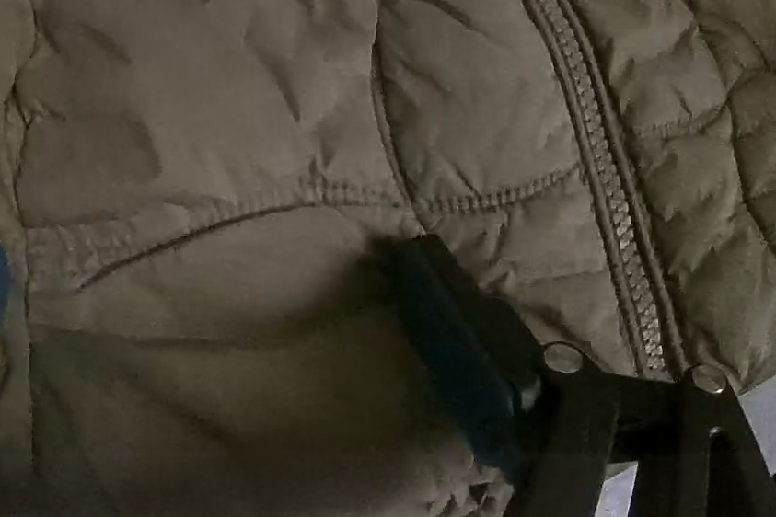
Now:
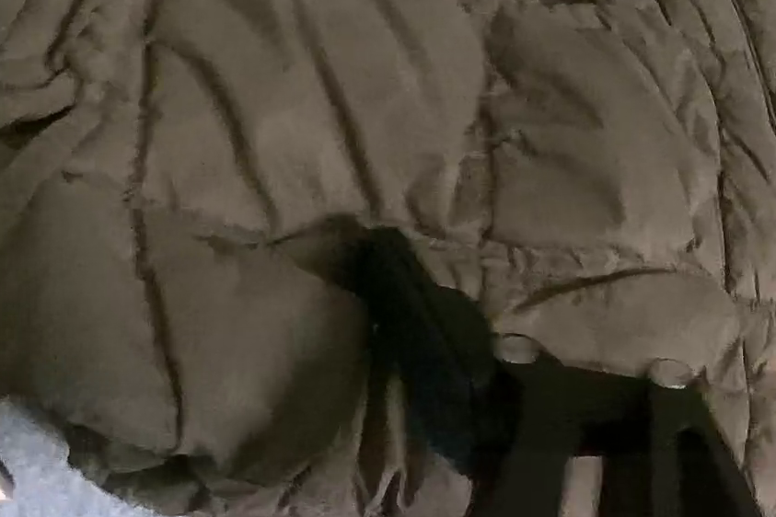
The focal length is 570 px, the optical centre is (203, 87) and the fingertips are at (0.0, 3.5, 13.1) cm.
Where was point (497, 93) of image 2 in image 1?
[36, 62]
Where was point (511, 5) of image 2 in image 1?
out of view
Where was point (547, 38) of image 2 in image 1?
out of view
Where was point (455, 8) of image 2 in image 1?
out of view
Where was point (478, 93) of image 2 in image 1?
[16, 69]
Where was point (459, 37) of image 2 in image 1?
out of view
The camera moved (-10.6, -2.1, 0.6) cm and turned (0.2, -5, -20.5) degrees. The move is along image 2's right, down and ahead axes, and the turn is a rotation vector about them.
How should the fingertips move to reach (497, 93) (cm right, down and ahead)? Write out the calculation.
Same point in image 1: (36, 62)
Lens distortion: too large to triangulate
Estimated depth ≈ 13.8 cm
Right of the camera ≈ 7.9 cm
Down from the camera ≈ 0.2 cm
Offset = (right, down, depth) − fingertips = (7.9, 0.2, 13.8) − (0.0, 3.5, 13.1) = (7.9, -3.3, 0.7) cm
Between the fingers? no
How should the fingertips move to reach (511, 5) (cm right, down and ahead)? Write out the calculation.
Same point in image 1: out of view, so can't triangulate
Estimated depth ≈ 15.6 cm
Right of the camera ≈ 9.5 cm
Down from the camera ≈ -2.6 cm
Offset = (right, down, depth) − fingertips = (9.5, -2.6, 15.6) − (0.0, 3.5, 13.1) = (9.5, -6.1, 2.5) cm
Between the fingers? no
